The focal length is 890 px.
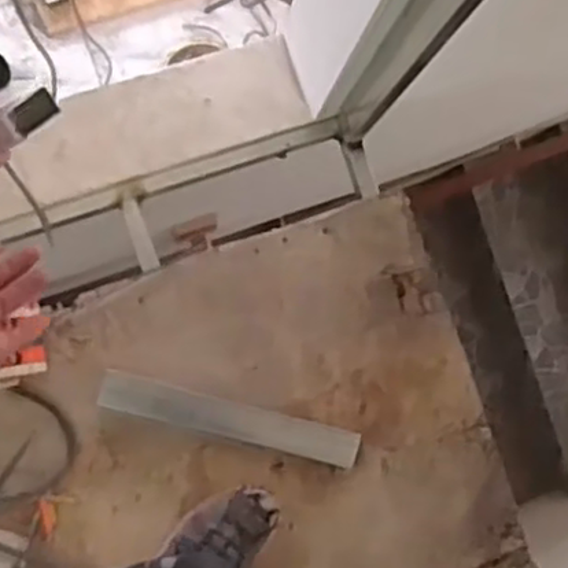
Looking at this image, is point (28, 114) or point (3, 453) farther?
point (3, 453)

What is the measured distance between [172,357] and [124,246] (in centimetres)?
16.2

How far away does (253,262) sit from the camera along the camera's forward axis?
121.9cm

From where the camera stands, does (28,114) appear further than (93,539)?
No

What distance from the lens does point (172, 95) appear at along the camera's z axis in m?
1.245

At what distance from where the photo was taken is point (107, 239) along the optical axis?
1210 millimetres

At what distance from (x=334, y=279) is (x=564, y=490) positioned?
5.755 feet

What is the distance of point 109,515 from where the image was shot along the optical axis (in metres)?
1.190

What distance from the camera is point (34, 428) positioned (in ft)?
3.856

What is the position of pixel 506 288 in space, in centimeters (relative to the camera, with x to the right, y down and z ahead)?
(67.9, 1.5, 265.4)

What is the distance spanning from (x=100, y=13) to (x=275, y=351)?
99.4 centimetres

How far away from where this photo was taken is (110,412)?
1.195 metres

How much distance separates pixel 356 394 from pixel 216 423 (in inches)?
7.62

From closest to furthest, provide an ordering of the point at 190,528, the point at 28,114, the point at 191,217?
the point at 28,114
the point at 190,528
the point at 191,217

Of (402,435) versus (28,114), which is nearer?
(28,114)

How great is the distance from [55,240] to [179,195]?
632 mm

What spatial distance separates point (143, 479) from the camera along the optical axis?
120.2 cm

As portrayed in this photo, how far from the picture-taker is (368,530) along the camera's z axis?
1.214 m

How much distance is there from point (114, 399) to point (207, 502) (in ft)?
0.598

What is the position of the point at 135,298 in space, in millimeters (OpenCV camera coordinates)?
(-197, 19, 1206)

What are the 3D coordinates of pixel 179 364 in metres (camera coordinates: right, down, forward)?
(-0.139, 0.107, 1.210)

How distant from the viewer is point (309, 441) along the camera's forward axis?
1204mm

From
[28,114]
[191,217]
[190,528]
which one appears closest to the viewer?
[28,114]
